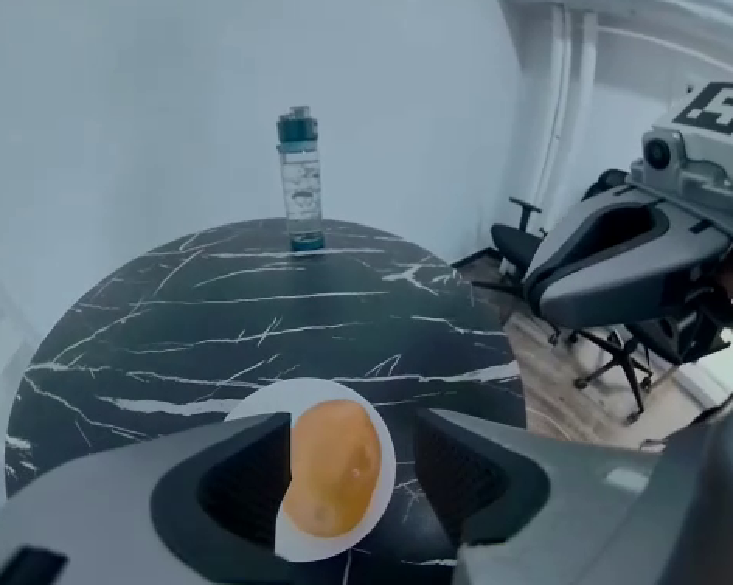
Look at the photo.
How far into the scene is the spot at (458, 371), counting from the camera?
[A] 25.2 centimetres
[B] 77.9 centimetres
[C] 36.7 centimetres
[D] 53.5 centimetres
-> A
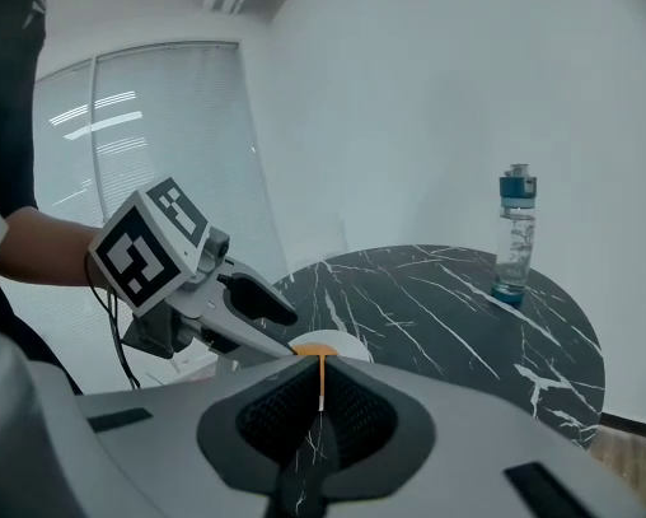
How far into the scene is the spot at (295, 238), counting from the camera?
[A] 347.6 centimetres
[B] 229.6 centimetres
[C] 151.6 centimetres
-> C
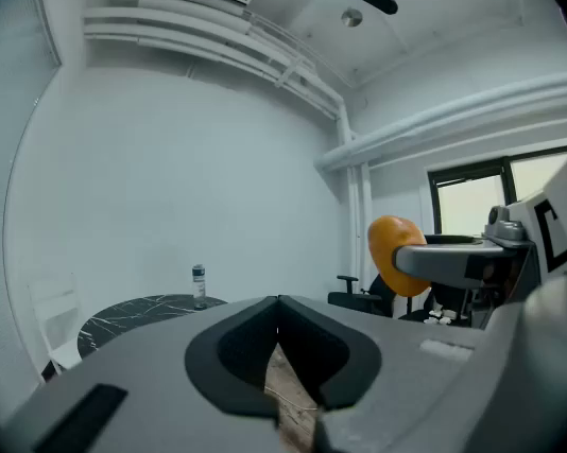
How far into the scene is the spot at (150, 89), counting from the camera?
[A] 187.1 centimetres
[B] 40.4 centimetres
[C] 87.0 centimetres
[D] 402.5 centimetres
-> C
